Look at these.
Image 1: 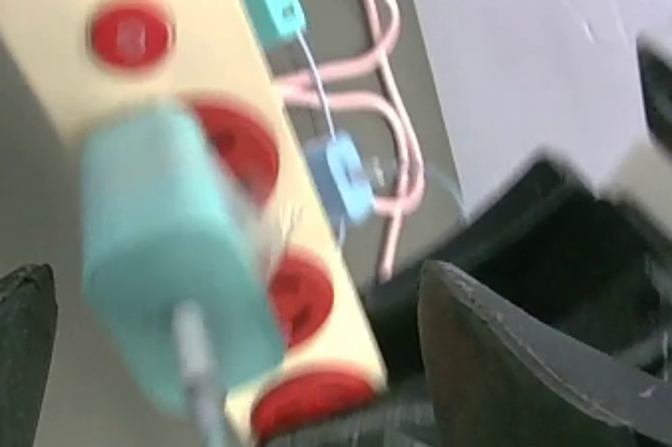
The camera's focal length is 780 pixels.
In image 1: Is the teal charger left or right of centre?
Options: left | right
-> left
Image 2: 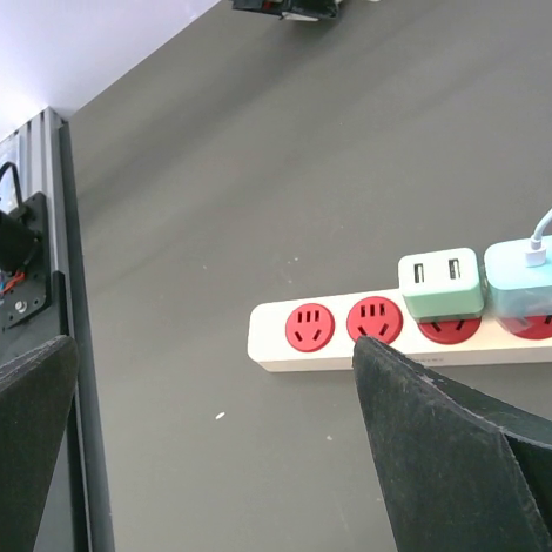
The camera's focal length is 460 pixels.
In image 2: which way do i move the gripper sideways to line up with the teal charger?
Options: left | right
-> right
